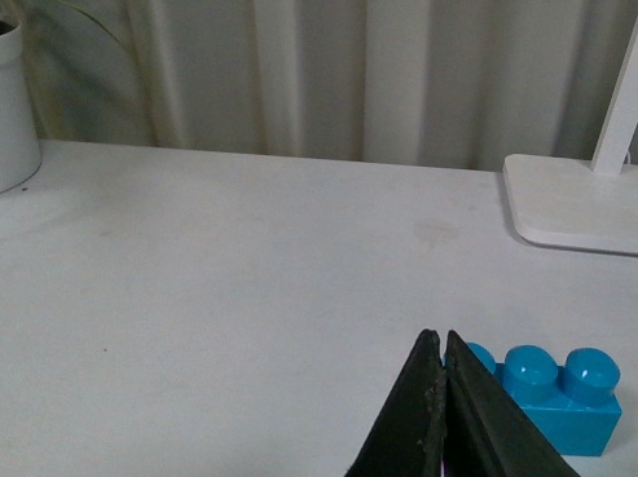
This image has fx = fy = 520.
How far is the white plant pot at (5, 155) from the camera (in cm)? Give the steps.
Real span ≈ 14.1 cm
Opposite edges: (5, 32), (5, 189)
Span in the image = 189 - 32 = 157 px
Depth = focal length × real span / span in the image = 520 × 14.1 / 157 = 46.7 cm
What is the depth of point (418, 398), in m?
0.078
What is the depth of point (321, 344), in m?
0.340
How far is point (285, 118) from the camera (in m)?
0.615
